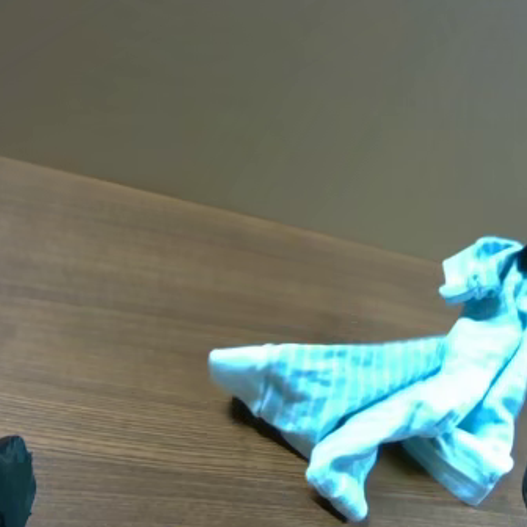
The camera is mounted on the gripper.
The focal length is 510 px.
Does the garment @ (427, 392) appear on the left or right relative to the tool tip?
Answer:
Right
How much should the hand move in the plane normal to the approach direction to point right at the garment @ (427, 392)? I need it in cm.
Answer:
Right: 9.1 cm / down: 13.3 cm
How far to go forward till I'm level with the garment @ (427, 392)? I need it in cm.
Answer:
About 18.8 cm
